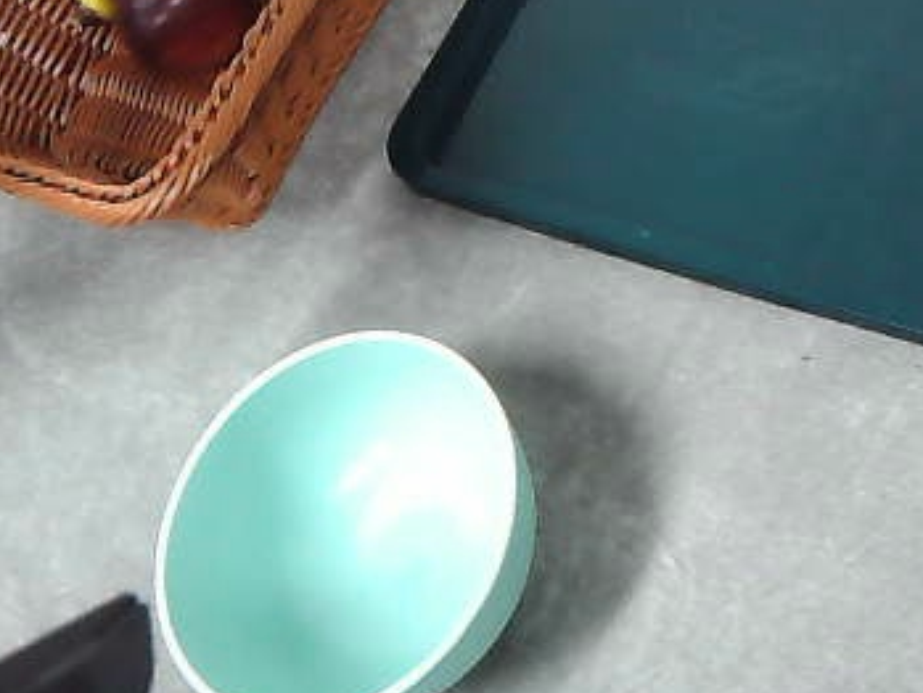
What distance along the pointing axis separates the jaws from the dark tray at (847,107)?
30.3 cm
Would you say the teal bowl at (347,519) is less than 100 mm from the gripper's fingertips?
no
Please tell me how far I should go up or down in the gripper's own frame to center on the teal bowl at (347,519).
down by 12.9 cm
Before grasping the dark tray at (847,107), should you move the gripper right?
yes
